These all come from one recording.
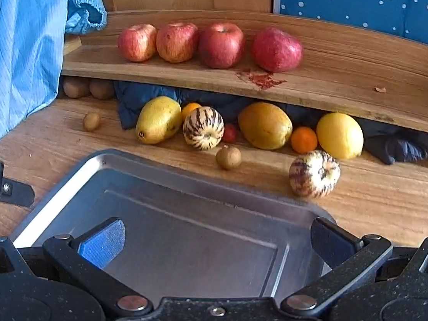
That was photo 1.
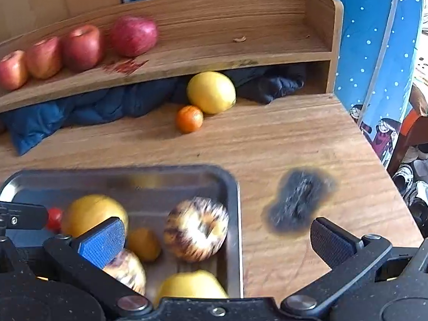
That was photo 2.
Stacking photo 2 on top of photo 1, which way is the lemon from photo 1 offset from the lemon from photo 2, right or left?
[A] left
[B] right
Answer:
B
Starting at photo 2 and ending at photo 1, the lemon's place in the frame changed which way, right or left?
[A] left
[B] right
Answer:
B
